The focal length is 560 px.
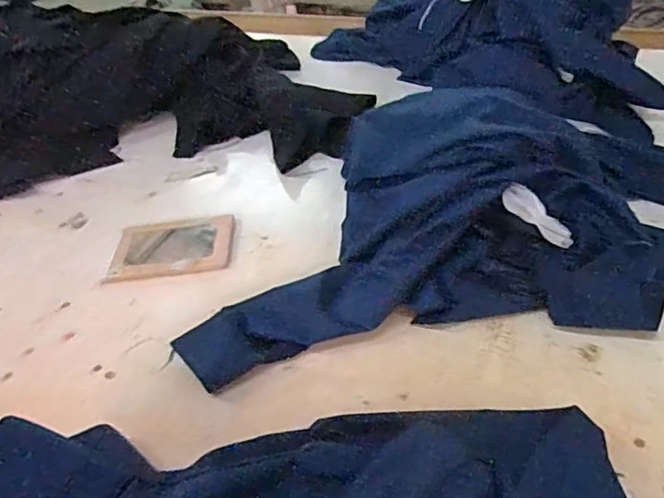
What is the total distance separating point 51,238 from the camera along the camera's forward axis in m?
0.707

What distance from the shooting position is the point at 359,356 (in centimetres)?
49.3

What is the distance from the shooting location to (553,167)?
0.495 metres

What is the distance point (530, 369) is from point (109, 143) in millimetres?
702

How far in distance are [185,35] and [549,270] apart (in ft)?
2.316

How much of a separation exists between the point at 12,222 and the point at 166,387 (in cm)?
37.6

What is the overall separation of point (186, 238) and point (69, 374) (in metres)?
0.194

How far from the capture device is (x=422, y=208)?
0.523 metres

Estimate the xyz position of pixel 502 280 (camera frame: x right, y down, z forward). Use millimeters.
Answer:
(163, 30, 521)

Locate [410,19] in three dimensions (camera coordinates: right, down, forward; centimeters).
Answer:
(14.2, -40.7, 98.9)

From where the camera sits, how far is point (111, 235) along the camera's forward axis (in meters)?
0.692

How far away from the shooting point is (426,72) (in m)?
0.960

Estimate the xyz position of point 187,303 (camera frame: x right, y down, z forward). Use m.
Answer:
(-0.142, 0.054, 0.580)

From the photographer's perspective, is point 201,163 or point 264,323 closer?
point 264,323

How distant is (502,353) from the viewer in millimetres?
480

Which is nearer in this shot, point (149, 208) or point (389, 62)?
point (149, 208)

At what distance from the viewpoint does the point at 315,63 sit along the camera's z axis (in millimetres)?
1060

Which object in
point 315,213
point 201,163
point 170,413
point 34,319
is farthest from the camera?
point 201,163

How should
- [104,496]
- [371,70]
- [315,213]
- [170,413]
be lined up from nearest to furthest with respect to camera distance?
[104,496]
[170,413]
[315,213]
[371,70]

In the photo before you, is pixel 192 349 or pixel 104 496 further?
pixel 192 349

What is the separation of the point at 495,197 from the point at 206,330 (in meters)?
0.290

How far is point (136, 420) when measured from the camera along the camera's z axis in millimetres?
480

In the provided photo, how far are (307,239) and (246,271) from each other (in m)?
0.082
